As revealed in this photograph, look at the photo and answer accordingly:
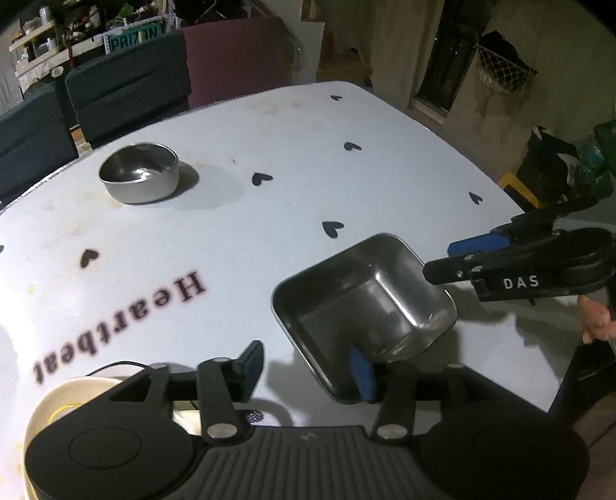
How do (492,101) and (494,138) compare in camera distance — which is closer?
(492,101)

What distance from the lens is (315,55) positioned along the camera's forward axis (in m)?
1.758

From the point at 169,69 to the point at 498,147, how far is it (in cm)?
215.2

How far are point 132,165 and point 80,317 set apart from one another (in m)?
0.204

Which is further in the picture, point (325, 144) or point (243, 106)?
point (243, 106)

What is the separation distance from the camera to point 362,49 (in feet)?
6.736

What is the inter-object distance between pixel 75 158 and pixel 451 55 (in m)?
2.572

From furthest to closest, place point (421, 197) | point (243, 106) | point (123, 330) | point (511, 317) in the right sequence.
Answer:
point (243, 106) → point (421, 197) → point (511, 317) → point (123, 330)

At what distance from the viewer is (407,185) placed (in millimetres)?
366

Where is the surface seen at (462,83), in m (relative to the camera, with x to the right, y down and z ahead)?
(1.192, -1.519, 1.587)

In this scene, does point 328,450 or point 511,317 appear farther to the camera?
point 511,317

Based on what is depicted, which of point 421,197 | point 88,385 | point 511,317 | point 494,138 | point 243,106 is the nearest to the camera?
point 88,385

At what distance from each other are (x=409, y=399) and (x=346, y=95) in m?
0.599

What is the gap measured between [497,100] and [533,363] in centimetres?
212.5

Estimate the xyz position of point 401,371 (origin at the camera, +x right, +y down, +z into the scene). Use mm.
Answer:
(33, 32, 94)

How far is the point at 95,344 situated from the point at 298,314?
0.194m

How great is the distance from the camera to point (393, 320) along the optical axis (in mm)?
228

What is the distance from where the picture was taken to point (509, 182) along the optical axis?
4.539ft

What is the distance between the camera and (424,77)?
74.70 inches

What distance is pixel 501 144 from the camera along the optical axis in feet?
5.297

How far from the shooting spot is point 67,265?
0.243 metres

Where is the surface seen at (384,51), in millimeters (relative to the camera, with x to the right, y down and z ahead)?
(681, -2057, 1913)

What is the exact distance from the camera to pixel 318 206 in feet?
1.056
